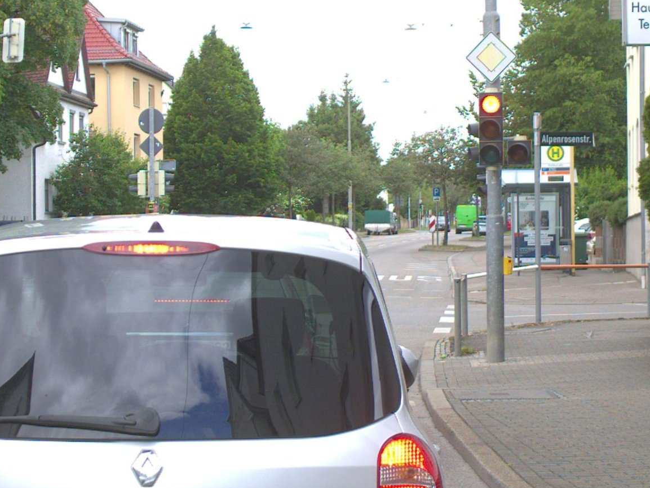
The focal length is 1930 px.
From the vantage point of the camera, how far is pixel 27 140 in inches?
2703

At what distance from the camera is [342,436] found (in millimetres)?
4784

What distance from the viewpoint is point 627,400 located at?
16.1 metres

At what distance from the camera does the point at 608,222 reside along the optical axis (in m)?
58.3

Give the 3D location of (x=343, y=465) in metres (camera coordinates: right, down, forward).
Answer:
(0.05, 0.55, 4.79)

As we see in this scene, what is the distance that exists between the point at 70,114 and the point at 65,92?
7.15 m

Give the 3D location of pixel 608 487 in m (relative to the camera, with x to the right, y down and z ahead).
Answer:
(1.60, 1.37, 10.96)

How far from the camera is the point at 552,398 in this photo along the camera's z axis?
16.6 m

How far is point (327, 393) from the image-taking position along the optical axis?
15.9ft

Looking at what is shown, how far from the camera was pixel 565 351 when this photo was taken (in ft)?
73.8

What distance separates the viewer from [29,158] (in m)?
78.4

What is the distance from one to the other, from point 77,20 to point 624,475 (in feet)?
193

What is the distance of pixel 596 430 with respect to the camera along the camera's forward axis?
45.3 feet

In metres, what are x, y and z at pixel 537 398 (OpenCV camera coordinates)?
(1.81, 1.31, 16.58)

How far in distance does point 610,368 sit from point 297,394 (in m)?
15.3
